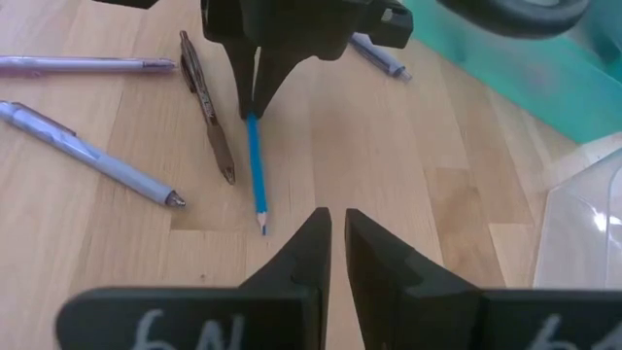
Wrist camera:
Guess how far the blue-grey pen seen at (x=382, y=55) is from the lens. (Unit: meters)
Approximately 0.298 m
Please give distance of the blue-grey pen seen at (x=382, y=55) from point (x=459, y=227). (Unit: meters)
Approximately 0.169 m
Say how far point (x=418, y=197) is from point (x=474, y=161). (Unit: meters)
Approximately 0.074 m
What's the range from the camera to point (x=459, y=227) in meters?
Approximately 0.245 m
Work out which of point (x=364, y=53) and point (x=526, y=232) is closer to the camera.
Point (x=526, y=232)
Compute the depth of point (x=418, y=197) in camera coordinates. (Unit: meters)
Approximately 0.249 m
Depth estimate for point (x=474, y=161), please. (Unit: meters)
Approximately 0.279 m
